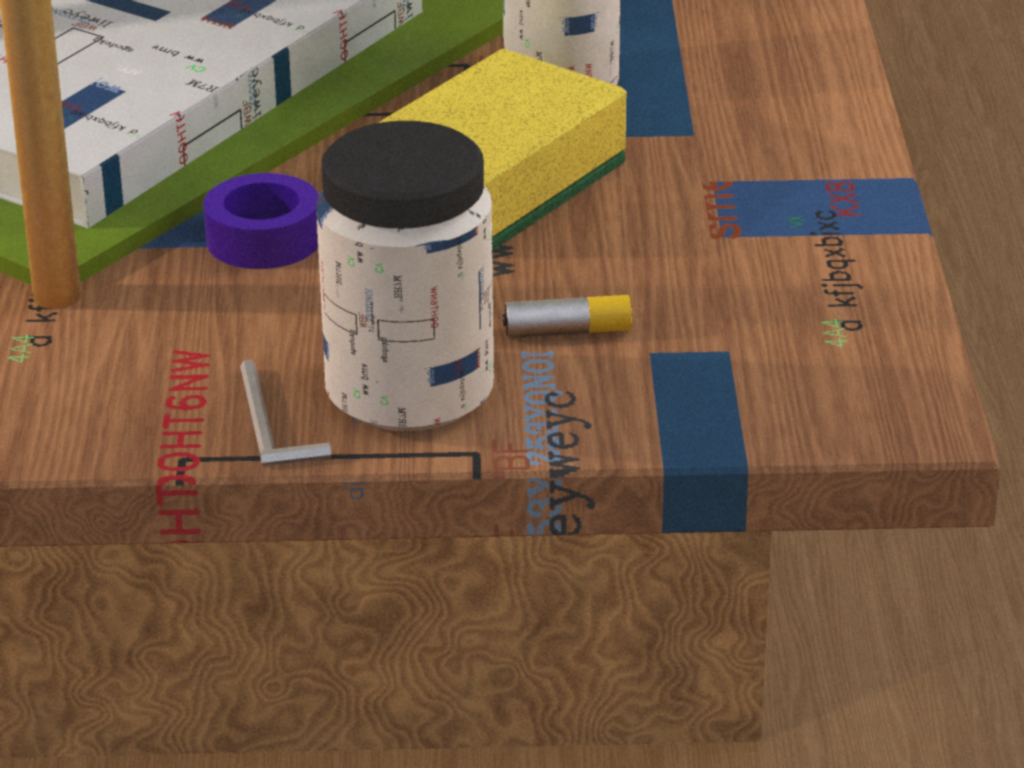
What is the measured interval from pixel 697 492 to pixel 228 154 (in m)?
0.31

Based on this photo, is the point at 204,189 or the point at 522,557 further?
the point at 522,557

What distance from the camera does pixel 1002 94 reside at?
117.10 inches

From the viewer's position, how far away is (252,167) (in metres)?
1.28

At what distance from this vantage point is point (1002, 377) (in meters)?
2.53

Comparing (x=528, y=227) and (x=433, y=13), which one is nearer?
(x=528, y=227)

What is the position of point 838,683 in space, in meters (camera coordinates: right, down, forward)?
(0.243, 0.223, 2.175)

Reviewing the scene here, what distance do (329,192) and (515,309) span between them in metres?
0.12

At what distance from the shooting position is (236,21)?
1.34 meters

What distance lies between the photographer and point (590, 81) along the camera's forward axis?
4.192 feet

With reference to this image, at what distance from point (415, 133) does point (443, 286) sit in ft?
0.20

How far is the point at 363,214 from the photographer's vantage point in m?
1.06

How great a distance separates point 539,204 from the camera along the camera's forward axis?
1244 millimetres

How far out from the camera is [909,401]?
1.13 m

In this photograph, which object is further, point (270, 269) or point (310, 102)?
point (310, 102)

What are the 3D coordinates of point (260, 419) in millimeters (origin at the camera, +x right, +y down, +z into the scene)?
(-96, 14, 1112)

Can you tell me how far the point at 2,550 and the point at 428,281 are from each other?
1003 millimetres
